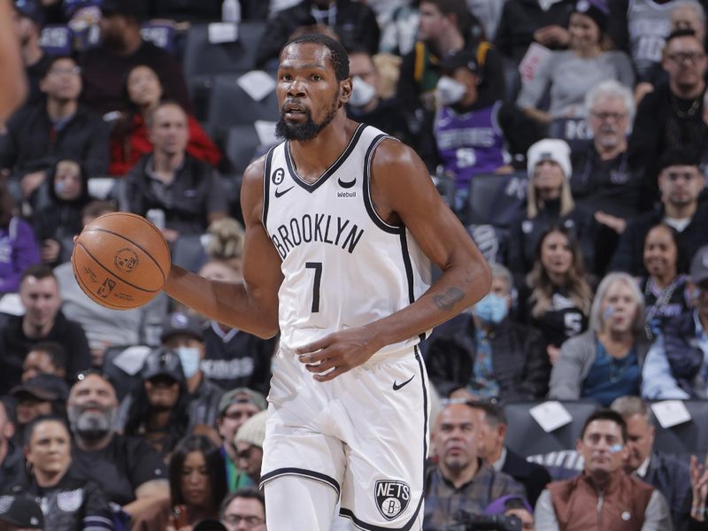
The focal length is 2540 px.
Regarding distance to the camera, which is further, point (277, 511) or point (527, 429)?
point (527, 429)

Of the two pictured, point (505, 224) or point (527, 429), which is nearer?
point (527, 429)

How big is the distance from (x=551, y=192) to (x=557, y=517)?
16.5ft

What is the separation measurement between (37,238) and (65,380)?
2.88 m

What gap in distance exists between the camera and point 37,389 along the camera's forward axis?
1529 centimetres

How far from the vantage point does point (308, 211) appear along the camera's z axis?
313 inches

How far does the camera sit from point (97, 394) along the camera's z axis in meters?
14.8

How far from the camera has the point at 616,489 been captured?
1327 cm

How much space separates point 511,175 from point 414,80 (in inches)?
86.1

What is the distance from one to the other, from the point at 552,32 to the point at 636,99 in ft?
4.67

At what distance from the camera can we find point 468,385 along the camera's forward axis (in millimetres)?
16234

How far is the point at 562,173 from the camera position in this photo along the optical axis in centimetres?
1787

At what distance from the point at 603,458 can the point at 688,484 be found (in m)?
0.87

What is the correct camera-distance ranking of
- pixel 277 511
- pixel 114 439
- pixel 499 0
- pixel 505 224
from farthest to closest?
pixel 499 0 → pixel 505 224 → pixel 114 439 → pixel 277 511

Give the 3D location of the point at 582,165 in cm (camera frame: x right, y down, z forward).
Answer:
(170, -74, 1895)

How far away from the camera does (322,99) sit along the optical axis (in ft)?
25.4

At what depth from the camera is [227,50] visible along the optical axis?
2262 cm

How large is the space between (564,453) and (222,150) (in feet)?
22.1

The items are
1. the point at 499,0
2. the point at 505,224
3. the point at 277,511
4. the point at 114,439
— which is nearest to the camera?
the point at 277,511

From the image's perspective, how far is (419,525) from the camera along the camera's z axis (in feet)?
26.6

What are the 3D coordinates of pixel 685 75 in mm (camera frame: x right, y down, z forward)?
(2434, -1394, 18687)

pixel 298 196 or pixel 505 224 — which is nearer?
pixel 298 196

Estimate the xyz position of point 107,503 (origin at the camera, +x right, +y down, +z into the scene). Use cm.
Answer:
(-130, 125, 1341)
